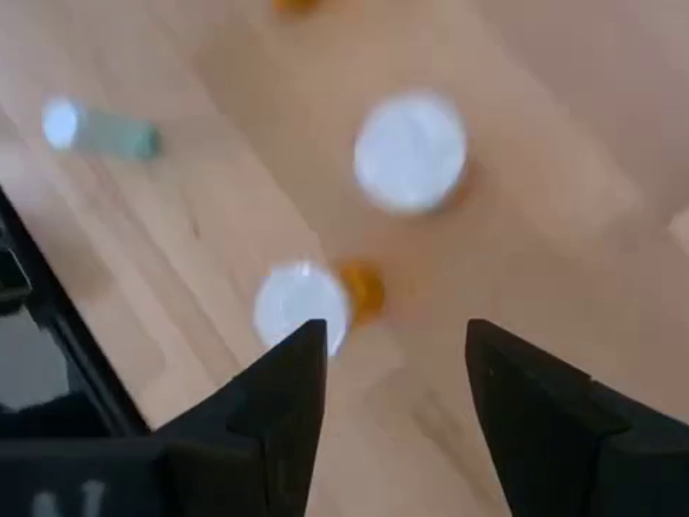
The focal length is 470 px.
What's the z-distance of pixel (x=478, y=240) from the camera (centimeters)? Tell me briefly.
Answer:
Pixel (x=478, y=240) lies at roughly 23.6 cm from the camera.
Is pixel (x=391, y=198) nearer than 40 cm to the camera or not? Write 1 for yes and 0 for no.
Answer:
1
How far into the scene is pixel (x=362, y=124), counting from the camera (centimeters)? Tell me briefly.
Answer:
The camera sees pixel (x=362, y=124) at a depth of 25.5 cm.
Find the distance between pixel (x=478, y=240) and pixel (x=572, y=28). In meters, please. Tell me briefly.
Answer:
From pixel (x=478, y=240) to pixel (x=572, y=28) it is 0.110 m.
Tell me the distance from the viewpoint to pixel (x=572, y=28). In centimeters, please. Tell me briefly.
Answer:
The depth of pixel (x=572, y=28) is 21.5 cm.
